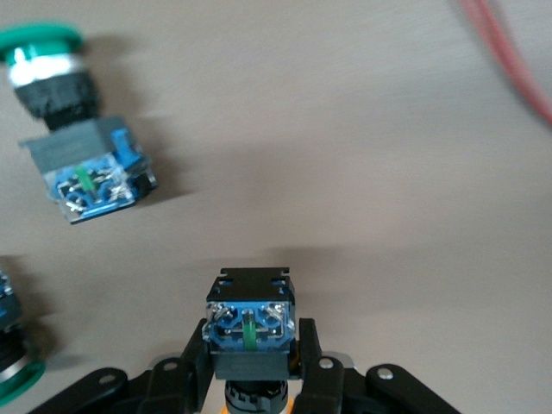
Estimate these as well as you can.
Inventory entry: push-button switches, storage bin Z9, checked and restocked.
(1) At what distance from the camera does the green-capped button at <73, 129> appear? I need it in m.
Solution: around 0.138 m
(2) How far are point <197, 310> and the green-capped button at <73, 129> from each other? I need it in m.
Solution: around 0.113 m
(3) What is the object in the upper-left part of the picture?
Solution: It is a push-button switch with a green cap and a blue, partly transparent contact block.
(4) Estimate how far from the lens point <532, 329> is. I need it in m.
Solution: around 0.189 m
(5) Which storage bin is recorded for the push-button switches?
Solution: Bin Z9
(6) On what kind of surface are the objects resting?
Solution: A plain, light grey surface.
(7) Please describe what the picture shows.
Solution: A black gripper holds a switch with a blue contact block above a plain grey surface, with green-capped push-button switches on the left and a red cable in the upper-right corner.
